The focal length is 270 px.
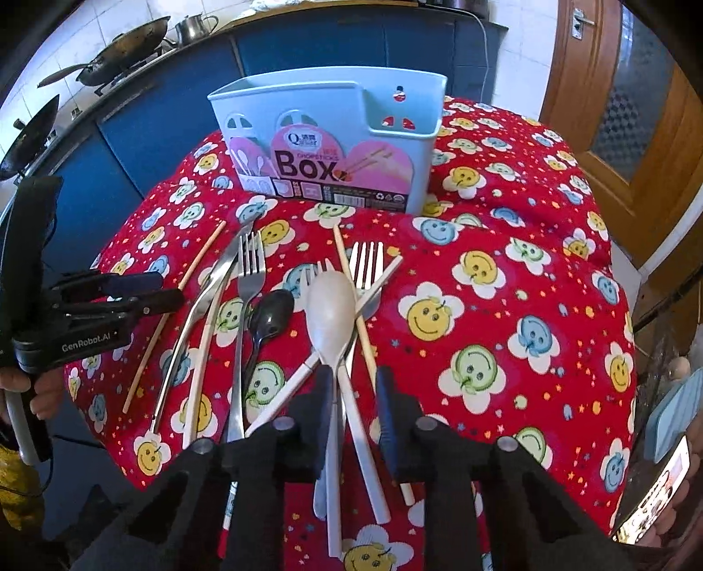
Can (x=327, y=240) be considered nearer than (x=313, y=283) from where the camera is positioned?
No

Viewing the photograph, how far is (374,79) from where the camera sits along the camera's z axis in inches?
6.34

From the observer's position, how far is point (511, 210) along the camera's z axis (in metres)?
0.214

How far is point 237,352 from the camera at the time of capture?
161 mm

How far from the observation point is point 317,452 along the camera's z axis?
0.070 meters

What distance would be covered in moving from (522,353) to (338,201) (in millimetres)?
184

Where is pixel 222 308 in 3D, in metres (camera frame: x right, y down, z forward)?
(-0.095, 0.003, 0.180)

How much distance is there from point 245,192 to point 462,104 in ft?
1.182

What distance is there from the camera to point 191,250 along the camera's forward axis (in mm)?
214

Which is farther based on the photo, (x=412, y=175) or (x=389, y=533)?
(x=412, y=175)

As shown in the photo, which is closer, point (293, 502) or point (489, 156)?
point (293, 502)

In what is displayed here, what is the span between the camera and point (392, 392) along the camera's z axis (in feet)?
0.320

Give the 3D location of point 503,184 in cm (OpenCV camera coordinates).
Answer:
(14.6, -11.7, 21.2)

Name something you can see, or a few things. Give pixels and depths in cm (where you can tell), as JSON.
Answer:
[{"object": "phone", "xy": [655, 492]}, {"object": "wooden door", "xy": [624, 97]}, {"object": "white spoon", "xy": [331, 308], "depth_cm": 14.8}]

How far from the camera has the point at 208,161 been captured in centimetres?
29.5

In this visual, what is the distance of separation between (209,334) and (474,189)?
256mm

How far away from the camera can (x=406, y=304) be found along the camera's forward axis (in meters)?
0.165
